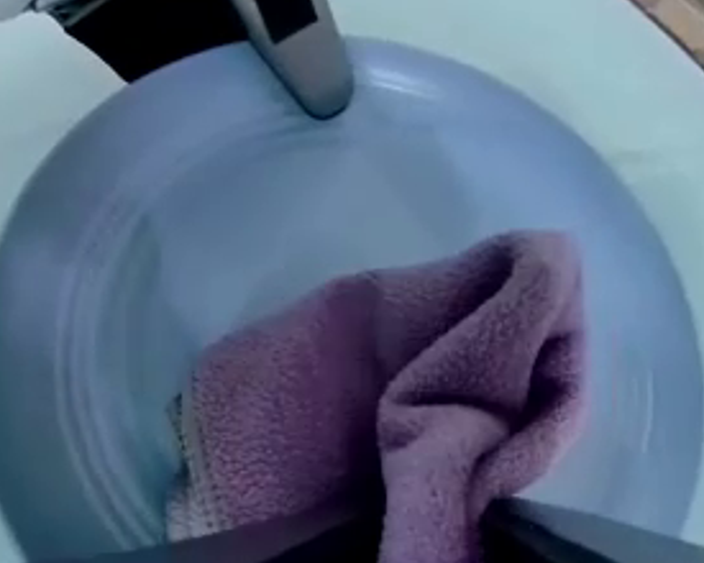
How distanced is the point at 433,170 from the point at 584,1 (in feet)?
1.391

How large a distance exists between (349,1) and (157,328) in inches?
10.21

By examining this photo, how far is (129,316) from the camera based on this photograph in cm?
12.7

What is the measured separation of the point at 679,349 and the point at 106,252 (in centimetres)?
20.5

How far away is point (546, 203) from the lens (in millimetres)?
162

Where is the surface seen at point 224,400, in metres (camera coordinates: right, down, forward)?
(-0.038, 0.034, 0.110)

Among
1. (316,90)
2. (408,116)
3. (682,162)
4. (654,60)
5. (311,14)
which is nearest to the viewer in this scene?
(311,14)

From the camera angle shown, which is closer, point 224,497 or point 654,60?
point 224,497

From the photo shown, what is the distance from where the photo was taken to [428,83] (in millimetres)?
171

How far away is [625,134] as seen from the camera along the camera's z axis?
225mm

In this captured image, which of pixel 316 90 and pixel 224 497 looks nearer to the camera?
pixel 224 497

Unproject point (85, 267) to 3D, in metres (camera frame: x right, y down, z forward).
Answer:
(-0.091, -0.005, 0.125)

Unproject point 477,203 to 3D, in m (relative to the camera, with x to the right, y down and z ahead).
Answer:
(0.055, -0.036, 0.165)

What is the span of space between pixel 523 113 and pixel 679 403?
5.64 inches

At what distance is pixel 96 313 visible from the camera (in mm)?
123

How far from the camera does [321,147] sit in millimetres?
167

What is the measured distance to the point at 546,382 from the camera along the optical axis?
8.9cm

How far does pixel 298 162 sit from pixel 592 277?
0.137m

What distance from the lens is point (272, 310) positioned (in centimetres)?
13.7

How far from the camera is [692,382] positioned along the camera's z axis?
96 mm

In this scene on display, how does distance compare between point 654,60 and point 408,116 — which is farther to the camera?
point 654,60

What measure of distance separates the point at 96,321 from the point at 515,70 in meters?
0.280

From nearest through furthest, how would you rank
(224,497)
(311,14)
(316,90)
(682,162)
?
(224,497), (311,14), (316,90), (682,162)
